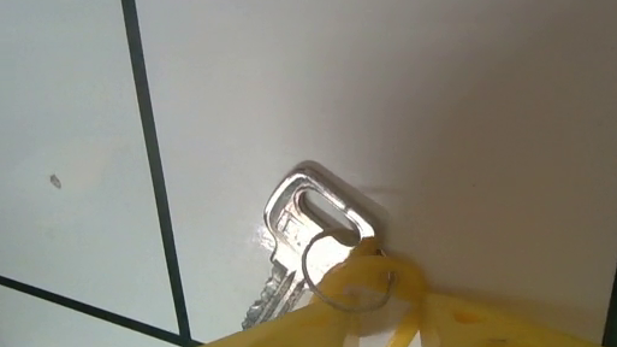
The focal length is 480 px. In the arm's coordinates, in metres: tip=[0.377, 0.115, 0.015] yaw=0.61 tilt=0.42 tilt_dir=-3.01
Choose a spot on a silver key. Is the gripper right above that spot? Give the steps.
Silver key: at (294, 222)
Going straight down, the gripper lands at: (395, 312)
Error right in the image ~ -0.023 m
Error up in the image ~ 0.016 m
Image right, in the arm's axes = (cos(yaw), sin(yaw)) = (cos(0.61), sin(0.61)) = (0.820, 0.573)
Image up, in the arm's axes = (-sin(yaw), cos(yaw)) = (-0.573, 0.820)
Move = error right * image right + error up * image up = -0.023 * (0.820, 0.573) + 0.016 * (-0.573, 0.820) = (-0.028, 0.000) m
Goal = tip + move = (0.377, 0.115) + (-0.028, 0.000) = (0.349, 0.115) m
Distance to move = sqrt((-0.028)**2 + 0.000**2) = 0.028 m
Lined up (within 0.02 m)? 0.028 >= 0.02, so no
